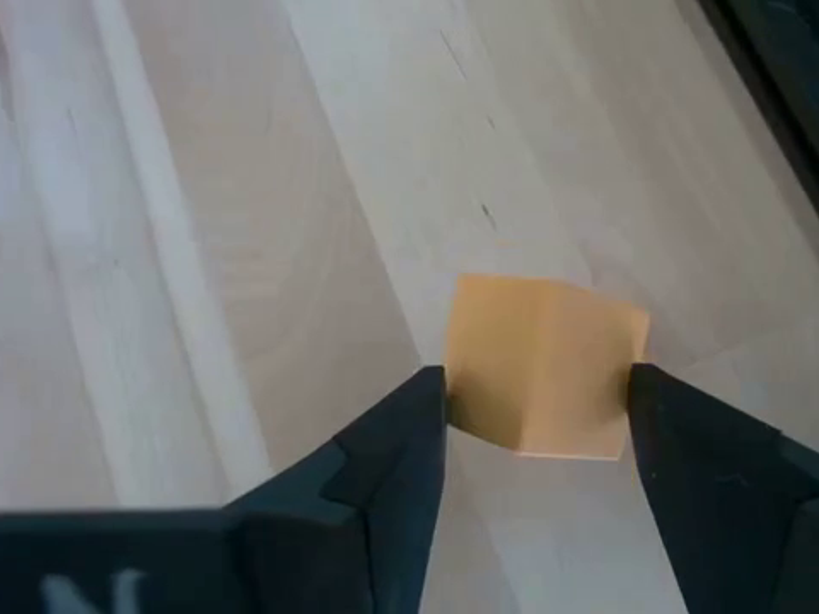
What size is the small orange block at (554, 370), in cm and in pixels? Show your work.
Physical span ≈ 3.6 cm
Edge pixels: (447, 348), (626, 385)
Span in pixels = sqrt((626 - 447)^2 + (385 - 348)^2) = 183 px
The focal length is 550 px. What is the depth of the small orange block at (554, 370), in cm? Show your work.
Distance from the camera = focal length * physical span / span in pixels = 550 * 3.6 / 183 = 10.8 cm
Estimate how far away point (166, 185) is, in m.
0.15
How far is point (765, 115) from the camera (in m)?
0.12
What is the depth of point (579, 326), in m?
0.10
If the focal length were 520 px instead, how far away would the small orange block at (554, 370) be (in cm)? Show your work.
Distance from the camera = focal length * physical span / span in pixels = 520 * 3.6 / 183 = 10.2 cm
